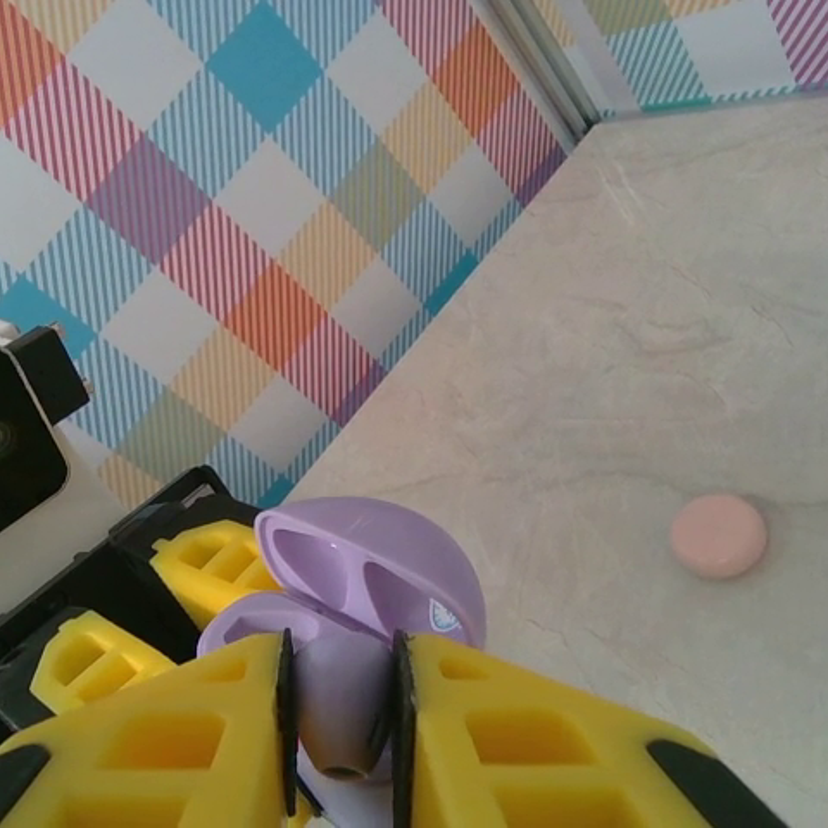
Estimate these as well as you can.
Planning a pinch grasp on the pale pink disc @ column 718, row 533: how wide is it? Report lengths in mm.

About 48 millimetres.

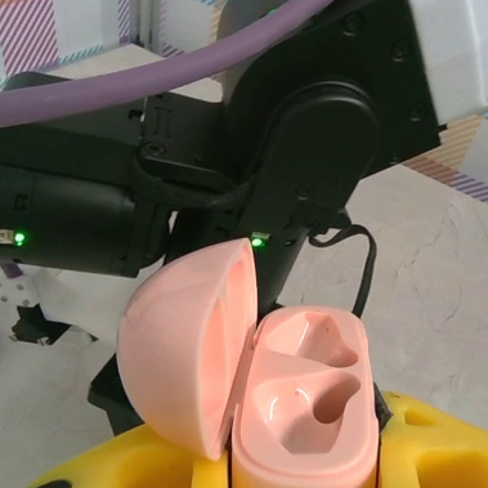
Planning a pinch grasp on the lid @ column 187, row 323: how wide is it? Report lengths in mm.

About 19 millimetres.

